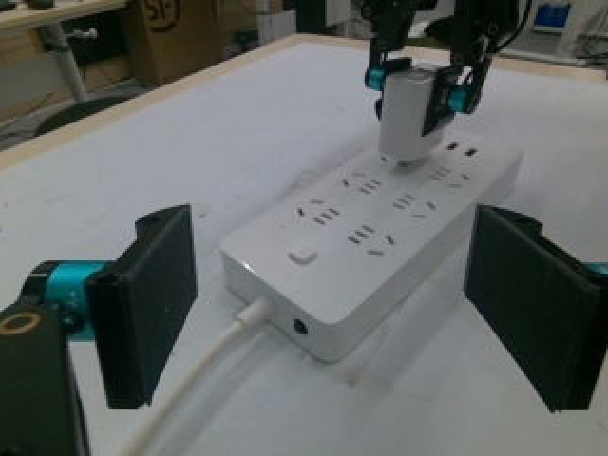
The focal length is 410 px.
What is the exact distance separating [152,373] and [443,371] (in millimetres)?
154

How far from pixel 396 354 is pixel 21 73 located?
1.903 m

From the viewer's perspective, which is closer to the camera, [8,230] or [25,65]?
[8,230]

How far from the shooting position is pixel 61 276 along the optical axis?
7.8cm

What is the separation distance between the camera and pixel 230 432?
0.571ft

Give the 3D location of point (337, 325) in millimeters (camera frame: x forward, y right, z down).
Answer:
(183, 15, 43)

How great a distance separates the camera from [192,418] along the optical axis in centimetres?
17.9

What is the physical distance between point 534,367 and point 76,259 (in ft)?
0.875

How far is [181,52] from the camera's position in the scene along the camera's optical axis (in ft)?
8.148

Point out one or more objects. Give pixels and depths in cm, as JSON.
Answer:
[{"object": "charger", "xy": [409, 118], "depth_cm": 24.9}, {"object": "small square button", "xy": [301, 255], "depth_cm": 21.2}]

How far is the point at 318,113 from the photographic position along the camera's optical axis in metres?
0.433

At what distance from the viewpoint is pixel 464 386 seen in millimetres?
187

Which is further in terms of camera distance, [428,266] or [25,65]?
[25,65]

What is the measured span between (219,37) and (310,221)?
109.04 inches

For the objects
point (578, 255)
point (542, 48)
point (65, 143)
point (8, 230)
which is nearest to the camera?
point (578, 255)

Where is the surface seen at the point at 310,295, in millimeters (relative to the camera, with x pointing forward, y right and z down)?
(194, 3, 32)

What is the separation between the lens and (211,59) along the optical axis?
2.677 meters

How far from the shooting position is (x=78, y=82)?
1686 mm
